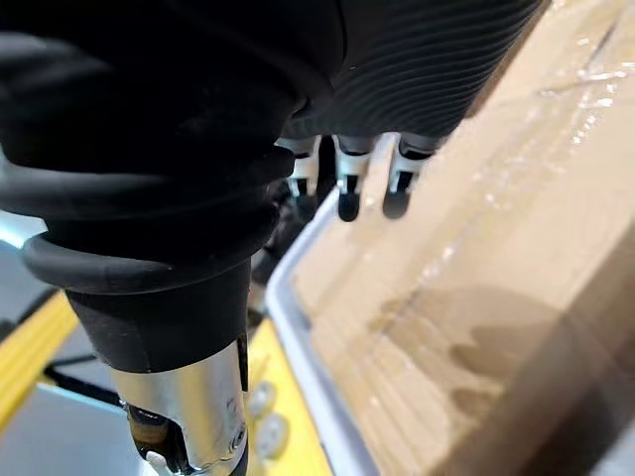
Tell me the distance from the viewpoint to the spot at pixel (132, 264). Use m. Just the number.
0.050

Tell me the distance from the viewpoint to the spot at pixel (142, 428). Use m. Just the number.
0.073

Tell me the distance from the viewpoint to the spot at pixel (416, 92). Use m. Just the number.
0.075

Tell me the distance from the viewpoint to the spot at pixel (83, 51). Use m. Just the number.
0.037

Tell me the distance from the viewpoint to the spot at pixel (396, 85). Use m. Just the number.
0.073

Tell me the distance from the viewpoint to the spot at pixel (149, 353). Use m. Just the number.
0.063

